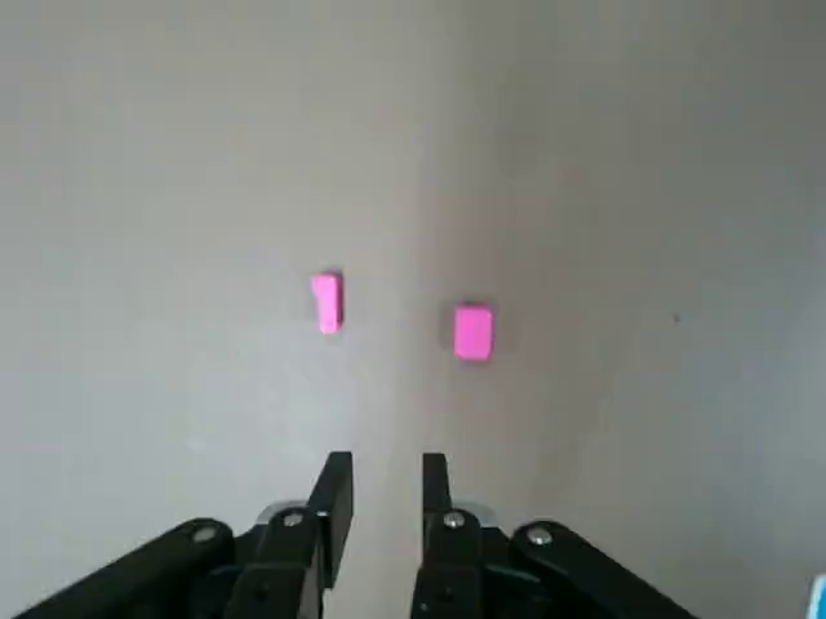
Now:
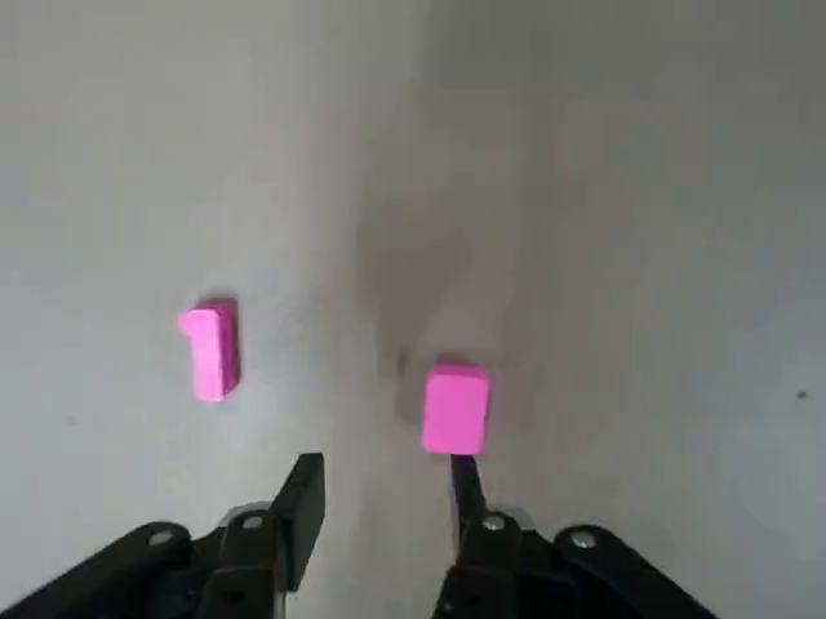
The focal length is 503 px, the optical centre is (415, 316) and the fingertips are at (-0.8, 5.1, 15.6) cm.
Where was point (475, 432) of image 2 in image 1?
[486, 345]
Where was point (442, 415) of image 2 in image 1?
[466, 334]
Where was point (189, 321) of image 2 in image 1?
[318, 285]
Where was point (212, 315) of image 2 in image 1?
[333, 279]
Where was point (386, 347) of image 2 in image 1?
[432, 298]
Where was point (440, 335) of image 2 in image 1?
[465, 285]
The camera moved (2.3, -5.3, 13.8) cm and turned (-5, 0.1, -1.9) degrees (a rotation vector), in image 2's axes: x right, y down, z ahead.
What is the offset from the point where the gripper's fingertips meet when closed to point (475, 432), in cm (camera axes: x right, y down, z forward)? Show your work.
Match in image 1: (486, 345)
Lens distortion: small
Without the rotation = (486, 345) rotated by (5, -0.1, 1.9) degrees = (485, 303)
Shift in y = 303 - 432 = -129 px
Pixels from centre = 303 - 316 = -13 px
Depth = (focal length * move down - pixels from centre * move ahead) / shift = (503 * (-5.3) - (-13) * 13.8) / (-129) = (-2665.9 - (-179.4)) / (-129) = -2486.5 / (-129) = 19.3 cm
Right of the camera = (x - centre x) * depth / focal length = (475 - 415) * 19.3 / 503 = 2.3 cm
Down from the camera = (y - centre y) * depth / focal length = (432 - 316) * 19.3 / 503 = 4.5 cm
Offset = (right, down, depth) - fingertips = (2.3, 4.5, 19.3) - (-0.8, 5.1, 15.6) = (3.1, -0.6, 3.7) cm
Between the fingers? no
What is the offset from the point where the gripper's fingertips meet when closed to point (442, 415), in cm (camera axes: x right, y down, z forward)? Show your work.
Match in image 1: (466, 334)
Lens distortion: small
Without the rotation = (466, 334) rotated by (5, -0.1, 1.9) degrees = (465, 292)
Shift in y = 292 - 415 = -123 px
Pixels from centre = 292 - 316 = -24 px
Depth = (focal length * move down - pixels from centre * move ahead) / shift = (503 * (-5.3) - (-24) * 13.8) / (-123) = (-2665.9 - (-331.2)) / (-123) = -2334.7 / (-123) = 19.0 cm
Right of the camera = (x - centre x) * depth / focal length = (442 - 415) * 19.0 / 503 = 1.0 cm
Down from the camera = (y - centre y) * depth / focal length = (415 - 316) * 19.0 / 503 = 3.7 cm
Offset = (right, down, depth) - fingertips = (1.0, 3.7, 19.0) - (-0.8, 5.1, 15.6) = (1.8, -1.4, 3.4) cm
Between the fingers? no
